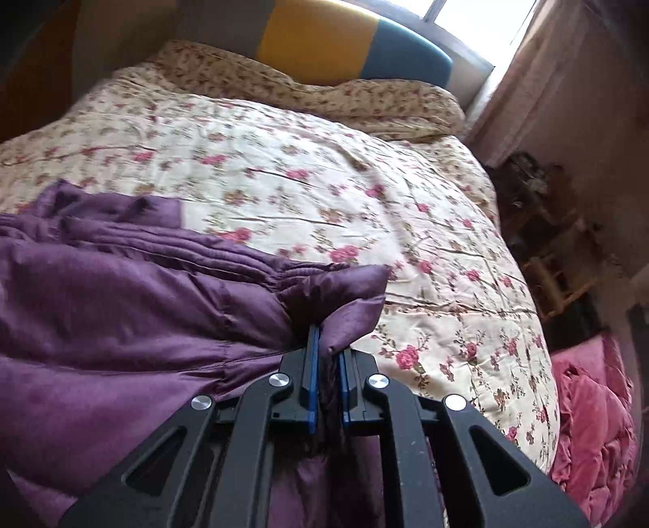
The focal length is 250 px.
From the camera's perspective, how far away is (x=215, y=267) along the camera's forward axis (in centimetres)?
14.1

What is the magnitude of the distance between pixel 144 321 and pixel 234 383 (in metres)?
0.057

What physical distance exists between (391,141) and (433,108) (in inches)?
10.32

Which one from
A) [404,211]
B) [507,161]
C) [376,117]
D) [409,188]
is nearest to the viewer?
[404,211]

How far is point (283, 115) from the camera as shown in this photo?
51.0 cm

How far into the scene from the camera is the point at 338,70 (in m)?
0.674

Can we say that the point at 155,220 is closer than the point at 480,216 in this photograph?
Yes

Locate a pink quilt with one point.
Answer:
(596, 427)

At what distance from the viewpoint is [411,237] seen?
0.284 metres

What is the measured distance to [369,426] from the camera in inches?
2.43

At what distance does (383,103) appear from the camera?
2.503 feet

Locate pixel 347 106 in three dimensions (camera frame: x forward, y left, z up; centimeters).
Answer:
(74.7, -8.7, 59.4)

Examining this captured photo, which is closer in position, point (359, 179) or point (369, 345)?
point (369, 345)

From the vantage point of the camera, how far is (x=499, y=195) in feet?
3.980

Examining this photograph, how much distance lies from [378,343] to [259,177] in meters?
0.210

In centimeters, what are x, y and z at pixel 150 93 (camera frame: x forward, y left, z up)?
(41.6, 46.7, 48.4)

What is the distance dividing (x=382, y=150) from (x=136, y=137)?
516 mm

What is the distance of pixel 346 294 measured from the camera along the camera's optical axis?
118mm
